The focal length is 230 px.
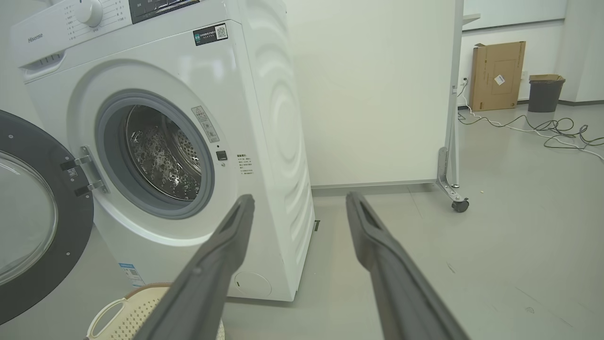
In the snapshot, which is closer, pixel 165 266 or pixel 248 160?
pixel 248 160

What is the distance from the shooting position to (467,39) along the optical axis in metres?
2.42

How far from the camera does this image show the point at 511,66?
2.24 m

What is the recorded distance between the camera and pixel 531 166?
1232 millimetres

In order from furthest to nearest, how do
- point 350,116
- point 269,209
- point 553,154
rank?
point 553,154 → point 350,116 → point 269,209

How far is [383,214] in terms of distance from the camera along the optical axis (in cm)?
106.1

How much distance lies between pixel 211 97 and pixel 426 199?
1.04 m

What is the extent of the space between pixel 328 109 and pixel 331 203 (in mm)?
468

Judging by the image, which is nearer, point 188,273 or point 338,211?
point 188,273

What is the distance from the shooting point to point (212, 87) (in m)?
0.45

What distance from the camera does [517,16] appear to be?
2299 mm

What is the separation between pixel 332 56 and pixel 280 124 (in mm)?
558

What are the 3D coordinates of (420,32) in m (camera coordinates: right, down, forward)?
(0.461, -0.559, 0.908)

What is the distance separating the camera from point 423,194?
3.816 feet

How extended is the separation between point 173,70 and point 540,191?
4.815ft

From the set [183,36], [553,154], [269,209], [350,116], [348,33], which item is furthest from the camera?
[553,154]

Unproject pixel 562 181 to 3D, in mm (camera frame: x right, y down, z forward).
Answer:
(1218, 38, 1053)

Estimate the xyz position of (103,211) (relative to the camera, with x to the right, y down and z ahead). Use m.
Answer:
(-0.586, 0.111, 0.652)

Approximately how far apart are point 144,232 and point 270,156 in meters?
0.46

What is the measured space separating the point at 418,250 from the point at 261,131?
0.69m

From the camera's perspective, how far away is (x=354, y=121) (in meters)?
1.09

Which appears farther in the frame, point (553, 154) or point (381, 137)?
point (553, 154)

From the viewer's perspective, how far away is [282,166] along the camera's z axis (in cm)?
63.3
